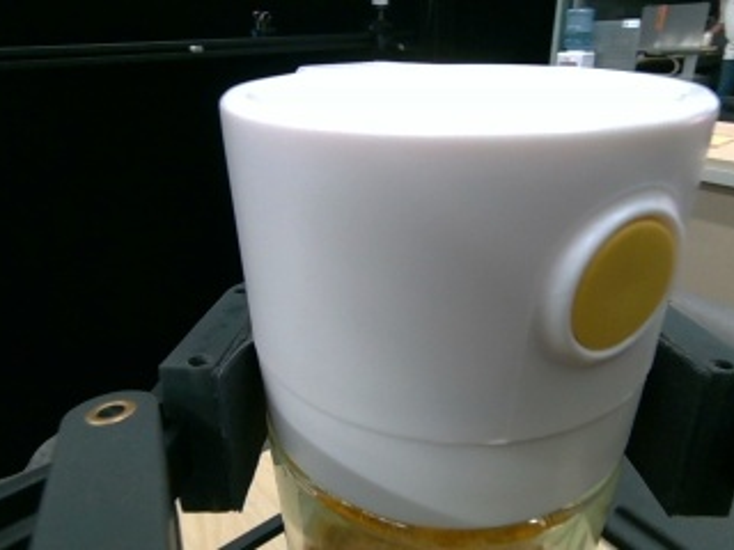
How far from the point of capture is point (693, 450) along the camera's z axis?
7.2cm

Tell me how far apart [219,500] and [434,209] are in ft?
0.195

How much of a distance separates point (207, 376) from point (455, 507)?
0.039 m

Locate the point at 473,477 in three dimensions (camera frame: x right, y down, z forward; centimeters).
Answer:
(1.4, 2.6, 6.3)

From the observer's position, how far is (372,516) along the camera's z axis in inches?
2.69

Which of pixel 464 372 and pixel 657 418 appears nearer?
pixel 464 372

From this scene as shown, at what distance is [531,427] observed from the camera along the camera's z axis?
0.061m

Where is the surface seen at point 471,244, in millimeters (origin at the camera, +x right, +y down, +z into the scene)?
(10, -3, 49)

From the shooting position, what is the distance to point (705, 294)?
1.479 m

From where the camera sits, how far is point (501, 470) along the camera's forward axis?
6.3 centimetres

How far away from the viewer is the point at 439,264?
51 millimetres

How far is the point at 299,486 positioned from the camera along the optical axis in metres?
0.075

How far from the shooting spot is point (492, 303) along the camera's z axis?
0.052 meters

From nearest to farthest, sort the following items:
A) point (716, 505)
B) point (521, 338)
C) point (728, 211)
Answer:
1. point (521, 338)
2. point (716, 505)
3. point (728, 211)

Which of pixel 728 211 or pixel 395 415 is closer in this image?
pixel 395 415

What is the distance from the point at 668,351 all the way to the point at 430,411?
0.139 feet

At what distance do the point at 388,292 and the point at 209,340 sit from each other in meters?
0.039
